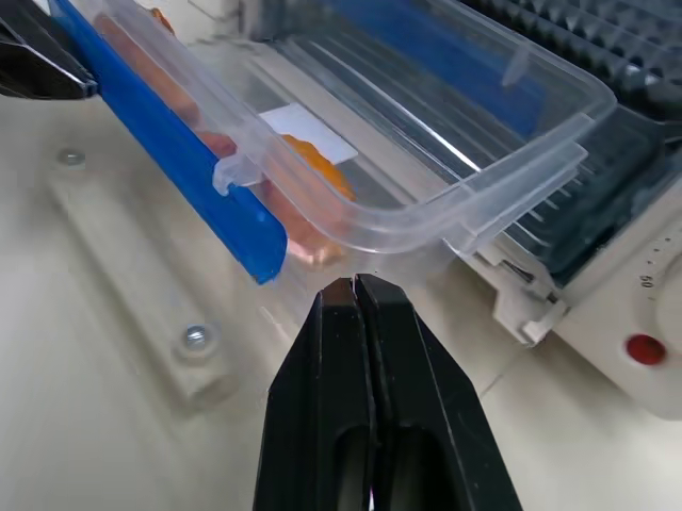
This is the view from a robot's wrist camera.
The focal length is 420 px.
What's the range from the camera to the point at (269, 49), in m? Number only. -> 0.278
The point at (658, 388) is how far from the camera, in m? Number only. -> 0.164
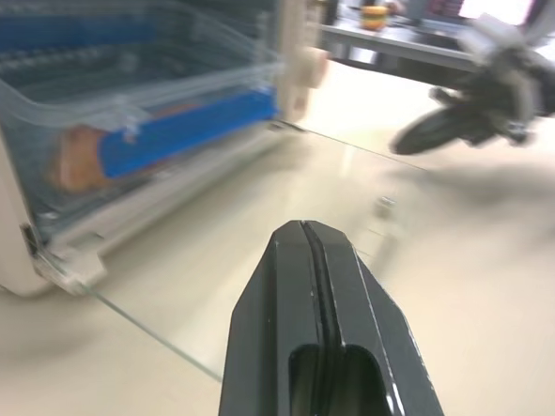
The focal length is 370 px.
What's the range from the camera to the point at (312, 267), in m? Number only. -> 0.071
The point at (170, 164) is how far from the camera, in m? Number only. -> 0.267
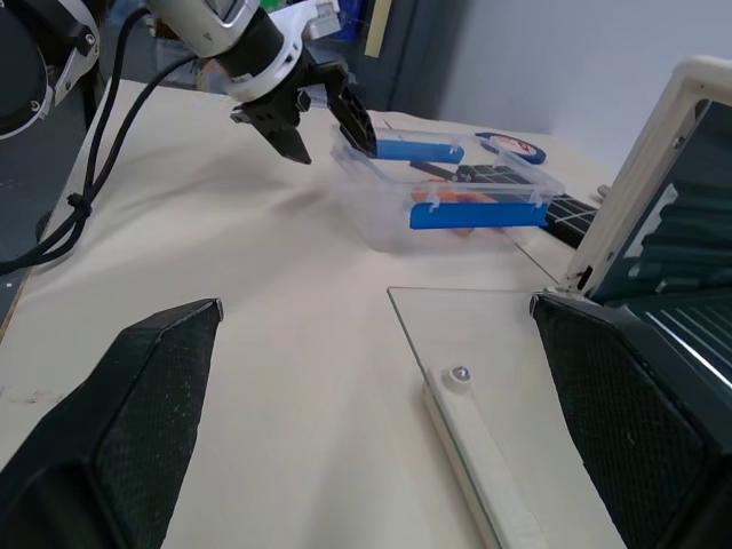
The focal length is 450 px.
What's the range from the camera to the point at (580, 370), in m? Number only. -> 0.082
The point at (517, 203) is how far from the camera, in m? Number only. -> 0.396
